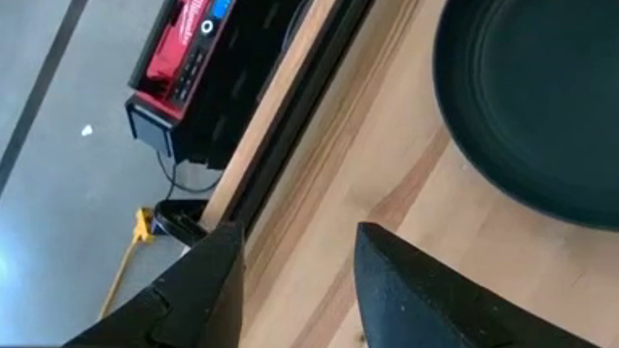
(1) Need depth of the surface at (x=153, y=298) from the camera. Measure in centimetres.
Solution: 7.0 centimetres
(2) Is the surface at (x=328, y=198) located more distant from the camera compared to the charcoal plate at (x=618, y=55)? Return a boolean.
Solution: true
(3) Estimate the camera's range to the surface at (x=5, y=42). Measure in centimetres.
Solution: 182.8 centimetres
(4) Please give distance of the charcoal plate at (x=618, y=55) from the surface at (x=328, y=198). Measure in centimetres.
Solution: 20.0 centimetres
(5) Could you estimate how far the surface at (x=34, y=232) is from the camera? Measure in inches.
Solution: 67.1 inches
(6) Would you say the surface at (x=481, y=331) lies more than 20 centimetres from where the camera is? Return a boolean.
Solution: false
